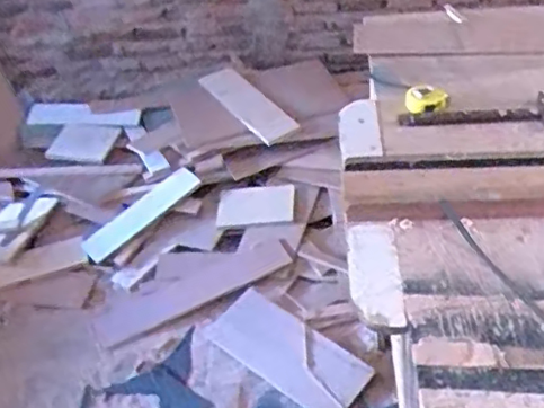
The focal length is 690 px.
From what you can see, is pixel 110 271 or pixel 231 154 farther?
pixel 231 154

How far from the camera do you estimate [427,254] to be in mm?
1002

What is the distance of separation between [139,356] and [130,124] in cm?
95.9

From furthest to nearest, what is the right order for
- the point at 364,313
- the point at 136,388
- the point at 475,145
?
the point at 136,388 > the point at 475,145 > the point at 364,313

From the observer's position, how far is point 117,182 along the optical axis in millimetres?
2358

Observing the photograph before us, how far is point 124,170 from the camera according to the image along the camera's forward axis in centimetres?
236.3

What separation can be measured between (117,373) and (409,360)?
1.275 m

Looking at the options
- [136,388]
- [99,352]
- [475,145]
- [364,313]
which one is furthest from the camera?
[99,352]

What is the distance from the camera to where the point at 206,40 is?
2.620m

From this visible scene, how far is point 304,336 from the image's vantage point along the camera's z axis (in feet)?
6.178

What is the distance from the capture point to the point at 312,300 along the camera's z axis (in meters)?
2.007

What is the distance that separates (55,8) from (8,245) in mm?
888

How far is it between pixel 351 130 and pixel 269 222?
36.76 inches

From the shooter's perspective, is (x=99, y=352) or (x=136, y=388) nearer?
(x=136, y=388)

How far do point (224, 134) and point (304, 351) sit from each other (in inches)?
33.62

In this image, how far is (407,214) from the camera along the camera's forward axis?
105.9 cm

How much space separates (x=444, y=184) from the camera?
42.74 inches

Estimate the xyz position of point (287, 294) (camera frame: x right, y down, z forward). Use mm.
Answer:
(46, 265, 2022)

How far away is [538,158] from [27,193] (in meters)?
1.732

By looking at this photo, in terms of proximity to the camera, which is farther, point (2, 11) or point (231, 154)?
point (2, 11)

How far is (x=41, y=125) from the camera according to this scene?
278.0 centimetres

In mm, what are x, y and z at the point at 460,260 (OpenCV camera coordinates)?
(271, 82, 984)

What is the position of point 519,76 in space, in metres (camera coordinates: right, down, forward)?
(0.479, -0.247, 1.314)
